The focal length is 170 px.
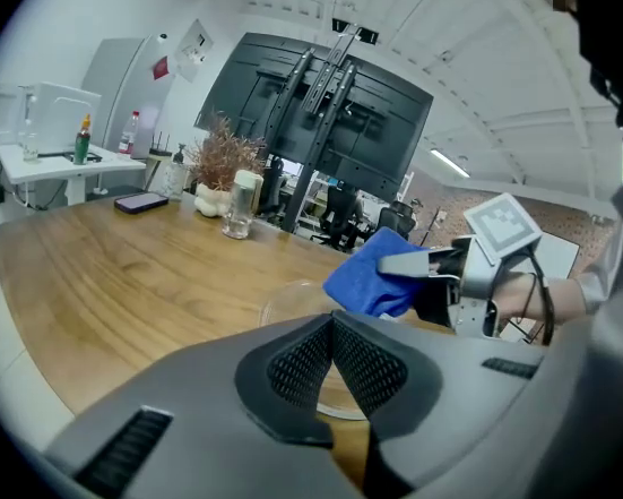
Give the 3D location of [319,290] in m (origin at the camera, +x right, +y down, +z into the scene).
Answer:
(0.015, 0.082, 0.340)

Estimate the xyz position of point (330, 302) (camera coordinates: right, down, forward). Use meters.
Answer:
(0.035, 0.101, 0.316)

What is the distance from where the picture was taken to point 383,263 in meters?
0.217

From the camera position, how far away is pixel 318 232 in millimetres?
3153

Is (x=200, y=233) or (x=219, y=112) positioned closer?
(x=200, y=233)

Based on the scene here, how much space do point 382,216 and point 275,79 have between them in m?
2.036

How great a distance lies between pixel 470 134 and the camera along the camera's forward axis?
1.830 metres

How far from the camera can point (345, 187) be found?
2282 mm

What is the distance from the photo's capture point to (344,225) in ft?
8.015

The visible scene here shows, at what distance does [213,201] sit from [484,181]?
5000mm

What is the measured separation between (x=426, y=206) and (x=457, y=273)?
463.3 centimetres

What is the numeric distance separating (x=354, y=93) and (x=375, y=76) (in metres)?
0.240

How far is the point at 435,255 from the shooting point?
0.165m

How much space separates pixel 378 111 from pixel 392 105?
160mm

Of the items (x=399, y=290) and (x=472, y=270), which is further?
(x=399, y=290)

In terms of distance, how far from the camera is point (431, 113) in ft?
6.465

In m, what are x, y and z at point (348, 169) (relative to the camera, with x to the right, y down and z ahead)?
(0.170, -0.373, 0.726)

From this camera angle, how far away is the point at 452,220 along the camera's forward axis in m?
3.350

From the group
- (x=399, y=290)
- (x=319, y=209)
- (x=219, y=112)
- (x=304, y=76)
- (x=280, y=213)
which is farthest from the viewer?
(x=319, y=209)

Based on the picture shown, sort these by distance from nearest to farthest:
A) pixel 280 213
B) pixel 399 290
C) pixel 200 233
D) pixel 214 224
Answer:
pixel 399 290 → pixel 200 233 → pixel 214 224 → pixel 280 213

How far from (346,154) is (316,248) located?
0.493m

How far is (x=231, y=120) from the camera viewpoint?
2.296 ft

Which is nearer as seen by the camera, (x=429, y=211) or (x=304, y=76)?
(x=304, y=76)
